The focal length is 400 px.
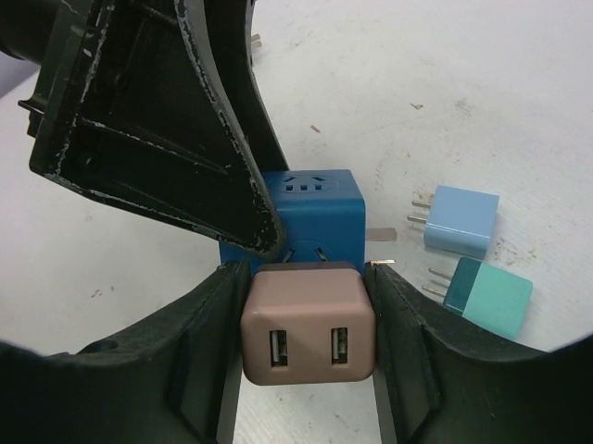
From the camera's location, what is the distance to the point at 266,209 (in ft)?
0.482

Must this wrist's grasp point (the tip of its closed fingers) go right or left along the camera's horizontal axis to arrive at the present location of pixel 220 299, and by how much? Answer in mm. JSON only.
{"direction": "left", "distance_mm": 24}

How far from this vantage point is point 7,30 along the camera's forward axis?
15.1cm

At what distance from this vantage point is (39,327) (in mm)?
348

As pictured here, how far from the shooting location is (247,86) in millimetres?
200

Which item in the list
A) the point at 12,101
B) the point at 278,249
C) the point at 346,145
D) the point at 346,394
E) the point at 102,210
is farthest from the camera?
the point at 12,101

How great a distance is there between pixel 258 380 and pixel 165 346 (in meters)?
0.052

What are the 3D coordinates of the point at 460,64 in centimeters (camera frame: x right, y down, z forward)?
(15.0, -14.4, 35.8)

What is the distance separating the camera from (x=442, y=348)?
0.221 ft

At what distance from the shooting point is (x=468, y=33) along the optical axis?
374 mm

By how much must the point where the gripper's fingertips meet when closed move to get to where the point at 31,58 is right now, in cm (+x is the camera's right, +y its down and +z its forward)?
(-10.7, -8.2, 1.1)

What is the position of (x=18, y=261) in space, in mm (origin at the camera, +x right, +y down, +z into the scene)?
(-265, 37, 392)

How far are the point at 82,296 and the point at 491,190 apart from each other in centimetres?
34.5

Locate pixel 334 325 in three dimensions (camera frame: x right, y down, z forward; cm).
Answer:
(1.1, 2.9, 11.4)

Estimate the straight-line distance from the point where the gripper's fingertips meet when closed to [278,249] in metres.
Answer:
0.014

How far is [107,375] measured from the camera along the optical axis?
4.7cm

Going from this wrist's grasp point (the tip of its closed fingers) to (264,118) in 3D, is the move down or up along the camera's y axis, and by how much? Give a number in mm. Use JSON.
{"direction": "up", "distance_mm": 70}

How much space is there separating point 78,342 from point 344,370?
0.293 m

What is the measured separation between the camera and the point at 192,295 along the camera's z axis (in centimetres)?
10.8

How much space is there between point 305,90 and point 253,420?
0.294 meters

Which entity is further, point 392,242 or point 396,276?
point 392,242

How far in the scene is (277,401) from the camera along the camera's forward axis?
0.873ft

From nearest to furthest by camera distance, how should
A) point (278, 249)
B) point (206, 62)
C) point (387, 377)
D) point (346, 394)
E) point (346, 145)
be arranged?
point (387, 377) → point (206, 62) → point (278, 249) → point (346, 394) → point (346, 145)

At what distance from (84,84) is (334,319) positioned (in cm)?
10.0

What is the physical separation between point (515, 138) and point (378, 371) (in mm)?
267

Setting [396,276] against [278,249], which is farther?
[278,249]

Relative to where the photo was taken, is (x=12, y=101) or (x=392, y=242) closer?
(x=392, y=242)
